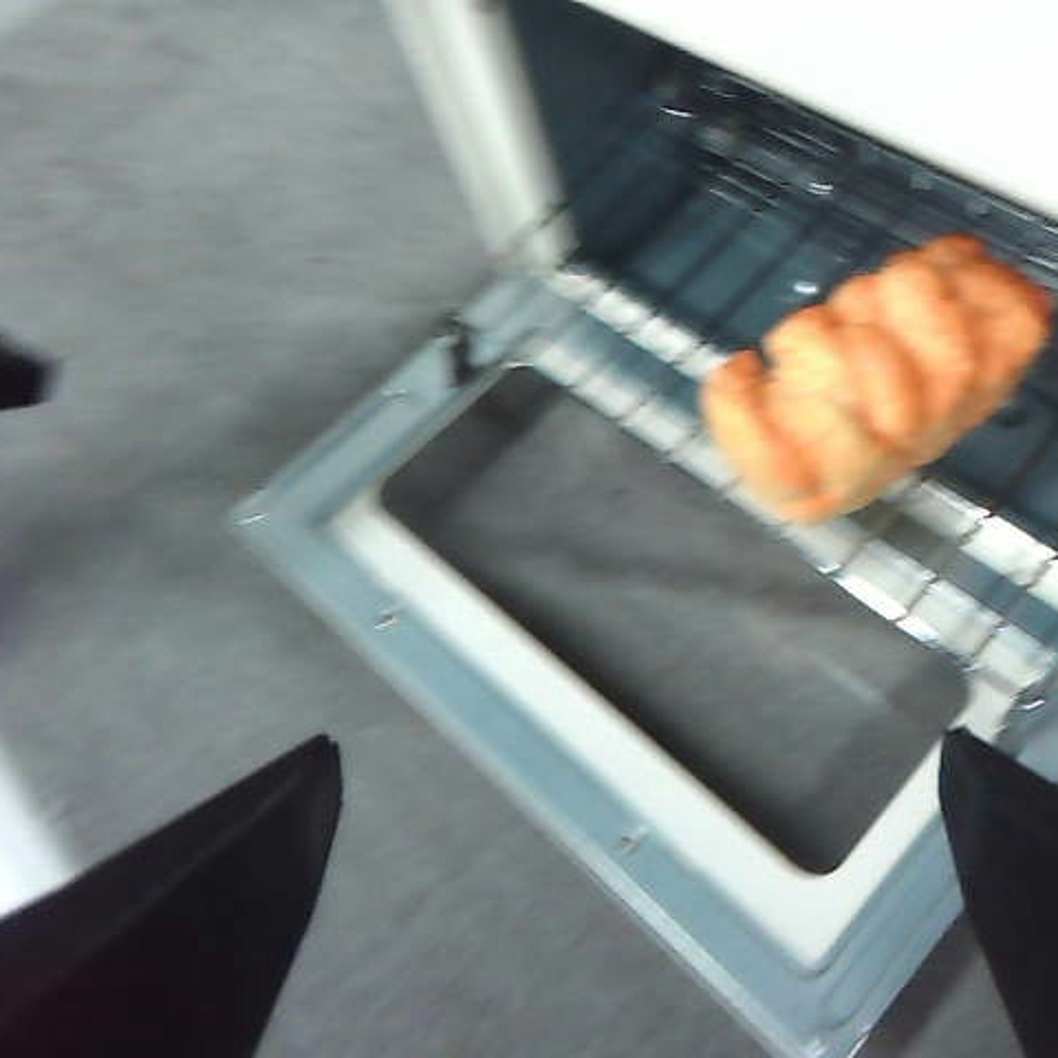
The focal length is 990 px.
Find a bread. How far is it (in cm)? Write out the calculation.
Pixel: (882, 373)
Edge pixels: (736, 468), (1029, 279)
Size in the image = sqrt((1029 - 736)^2 + (468 - 279)^2) = 349 px
True size: about 10.4 cm
Distance = focal length * true size / size in the image = 990 * 10.4 / 349 = 29.5 cm
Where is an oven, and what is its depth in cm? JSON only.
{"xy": [713, 688], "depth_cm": 37.3}
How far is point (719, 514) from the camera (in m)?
0.408
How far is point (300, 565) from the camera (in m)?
0.388
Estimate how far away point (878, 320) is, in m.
0.294
